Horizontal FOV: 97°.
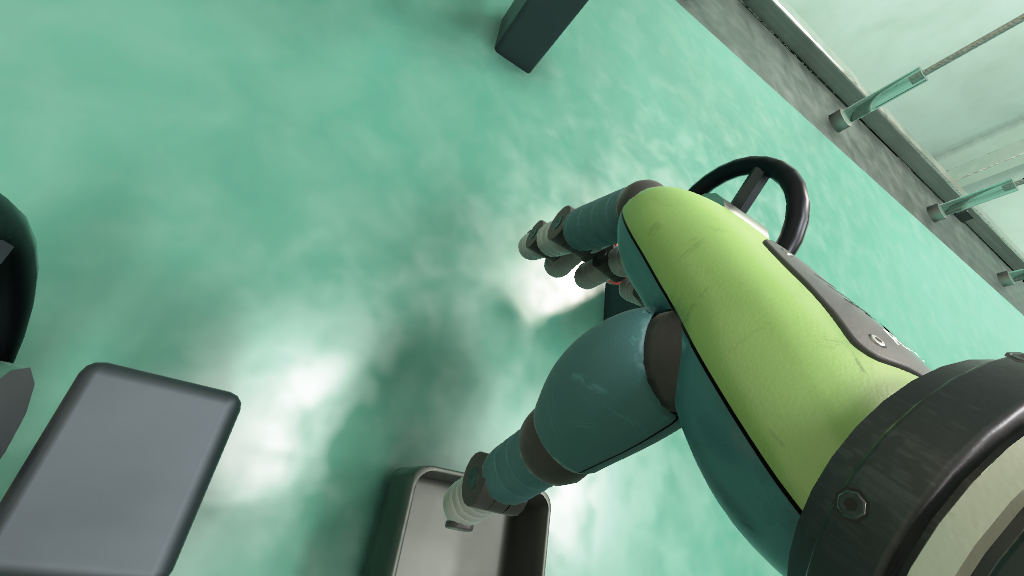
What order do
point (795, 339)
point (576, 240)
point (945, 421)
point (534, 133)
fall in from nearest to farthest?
point (945, 421), point (795, 339), point (576, 240), point (534, 133)

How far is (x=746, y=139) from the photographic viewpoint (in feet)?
2.320

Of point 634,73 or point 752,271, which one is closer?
point 752,271

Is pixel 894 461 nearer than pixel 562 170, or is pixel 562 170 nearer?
pixel 894 461

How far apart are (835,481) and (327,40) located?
0.403 metres

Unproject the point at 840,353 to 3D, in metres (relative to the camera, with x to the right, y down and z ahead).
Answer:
(0.053, 0.011, 0.074)

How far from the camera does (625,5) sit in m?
0.637

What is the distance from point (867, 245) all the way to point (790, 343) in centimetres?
98.4

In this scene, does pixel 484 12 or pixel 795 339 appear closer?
pixel 795 339

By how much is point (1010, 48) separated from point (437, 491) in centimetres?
392.1

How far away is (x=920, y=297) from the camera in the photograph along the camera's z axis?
2.978 feet

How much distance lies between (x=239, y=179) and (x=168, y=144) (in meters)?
0.039

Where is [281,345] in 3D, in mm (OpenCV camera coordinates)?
(-132, 33, 261)

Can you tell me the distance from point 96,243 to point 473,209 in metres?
0.230

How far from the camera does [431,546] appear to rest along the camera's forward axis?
0.881 feet

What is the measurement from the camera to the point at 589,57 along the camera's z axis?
541 millimetres

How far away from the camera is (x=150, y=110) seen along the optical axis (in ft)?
0.869

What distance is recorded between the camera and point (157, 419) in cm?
13.7

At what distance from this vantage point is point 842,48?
105.74 inches

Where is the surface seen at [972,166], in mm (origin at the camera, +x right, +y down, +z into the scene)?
(2805, -740, 2778)

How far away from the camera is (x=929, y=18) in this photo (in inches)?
97.66

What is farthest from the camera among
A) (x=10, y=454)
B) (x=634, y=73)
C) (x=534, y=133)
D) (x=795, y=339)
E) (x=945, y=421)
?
(x=634, y=73)

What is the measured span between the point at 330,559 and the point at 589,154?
1.344 ft
